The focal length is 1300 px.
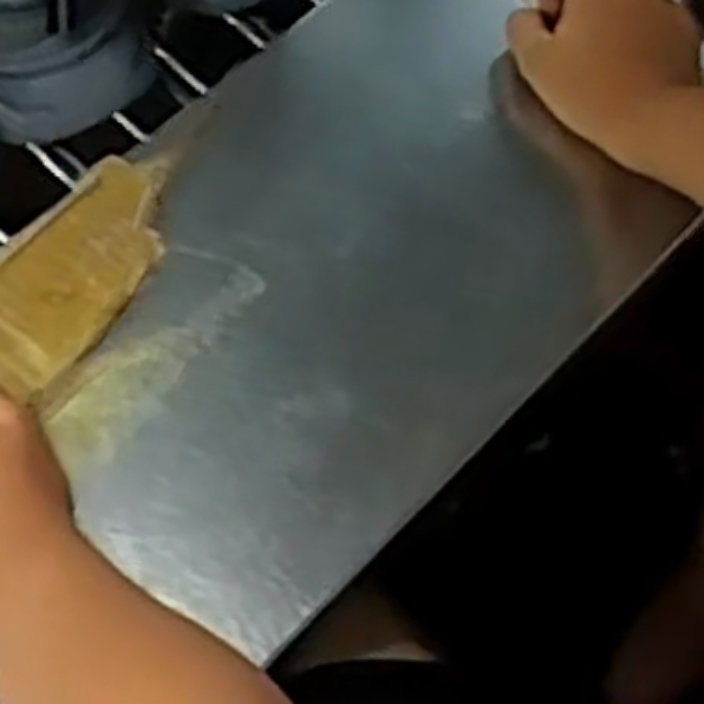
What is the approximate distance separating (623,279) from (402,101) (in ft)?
0.504

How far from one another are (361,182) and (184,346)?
0.122 meters

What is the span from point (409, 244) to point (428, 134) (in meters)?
0.075

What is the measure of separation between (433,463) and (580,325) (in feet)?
0.342

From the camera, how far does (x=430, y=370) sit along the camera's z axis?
62.8cm

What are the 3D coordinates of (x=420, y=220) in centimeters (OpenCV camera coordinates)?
(3.5, -6.7, 66.3)

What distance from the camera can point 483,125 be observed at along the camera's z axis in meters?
0.707

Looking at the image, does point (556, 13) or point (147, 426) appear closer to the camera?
point (147, 426)

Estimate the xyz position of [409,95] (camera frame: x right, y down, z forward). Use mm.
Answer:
(31, -139, 700)

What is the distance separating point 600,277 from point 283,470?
18.9 cm

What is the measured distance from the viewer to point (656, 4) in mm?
713

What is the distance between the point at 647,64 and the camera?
671 mm

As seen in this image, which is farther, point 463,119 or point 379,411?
point 463,119

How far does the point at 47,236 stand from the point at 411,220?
0.184m

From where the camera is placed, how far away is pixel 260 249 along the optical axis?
0.658 meters

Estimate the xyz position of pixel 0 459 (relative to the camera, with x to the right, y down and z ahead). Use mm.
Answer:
(-150, 46, 568)

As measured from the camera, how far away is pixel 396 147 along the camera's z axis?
0.682 metres

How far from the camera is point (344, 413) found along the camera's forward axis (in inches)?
24.40

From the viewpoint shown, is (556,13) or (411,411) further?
(556,13)

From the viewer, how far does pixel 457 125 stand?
0.704 meters

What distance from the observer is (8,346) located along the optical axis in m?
0.630
